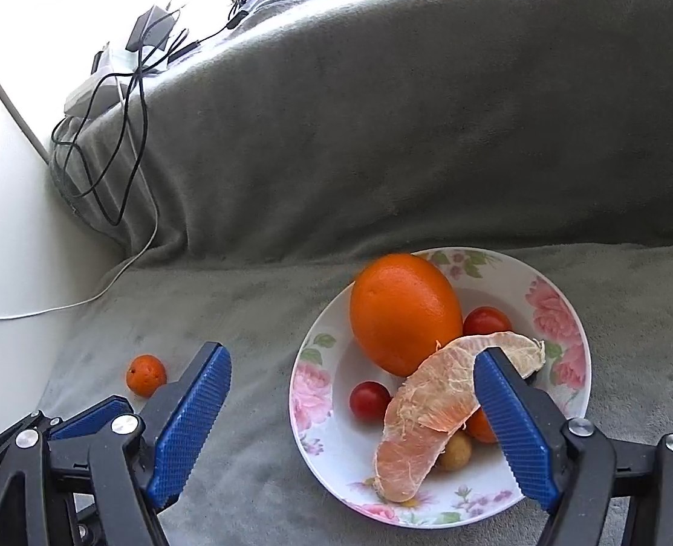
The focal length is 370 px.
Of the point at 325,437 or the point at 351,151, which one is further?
the point at 351,151

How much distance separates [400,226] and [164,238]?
308 millimetres

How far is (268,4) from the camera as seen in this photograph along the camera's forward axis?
250 millimetres

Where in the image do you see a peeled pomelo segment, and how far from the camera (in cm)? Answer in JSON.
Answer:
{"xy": [431, 407], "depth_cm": 17.2}

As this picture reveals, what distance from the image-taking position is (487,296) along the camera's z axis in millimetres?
231

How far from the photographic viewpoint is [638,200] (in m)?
0.205

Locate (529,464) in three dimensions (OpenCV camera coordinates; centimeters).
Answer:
(4.4, 4.5, 6.9)

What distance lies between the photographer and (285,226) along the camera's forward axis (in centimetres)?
35.6

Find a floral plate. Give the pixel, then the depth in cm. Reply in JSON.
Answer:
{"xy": [313, 395], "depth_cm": 22.9}

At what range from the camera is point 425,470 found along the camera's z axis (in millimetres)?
164

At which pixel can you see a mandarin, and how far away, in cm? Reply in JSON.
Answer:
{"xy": [146, 372], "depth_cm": 30.0}

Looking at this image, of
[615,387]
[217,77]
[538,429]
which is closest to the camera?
[538,429]

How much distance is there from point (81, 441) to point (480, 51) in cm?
24.8

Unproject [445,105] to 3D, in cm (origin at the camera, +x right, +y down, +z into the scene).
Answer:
(6.9, -10.6, 21.3)

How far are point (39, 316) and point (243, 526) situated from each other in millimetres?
420

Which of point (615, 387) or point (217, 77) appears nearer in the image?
point (615, 387)

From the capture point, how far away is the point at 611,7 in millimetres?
121

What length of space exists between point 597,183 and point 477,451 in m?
0.197

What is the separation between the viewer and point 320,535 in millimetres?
187

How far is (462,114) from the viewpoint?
0.213 m
